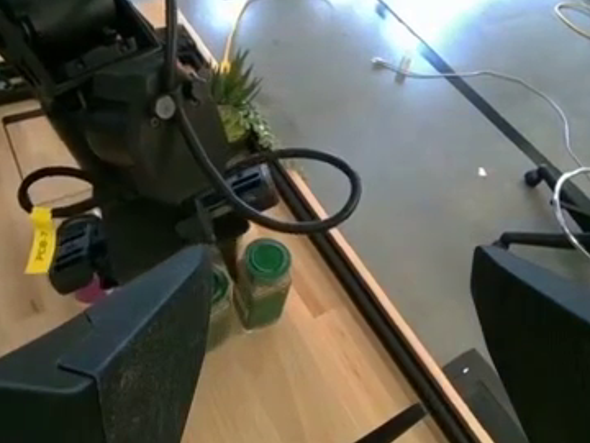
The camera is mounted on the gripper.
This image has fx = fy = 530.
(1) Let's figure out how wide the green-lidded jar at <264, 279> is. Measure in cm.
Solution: approximately 5.1 centimeters
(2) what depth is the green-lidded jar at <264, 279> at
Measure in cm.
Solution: approximately 47.6 centimeters
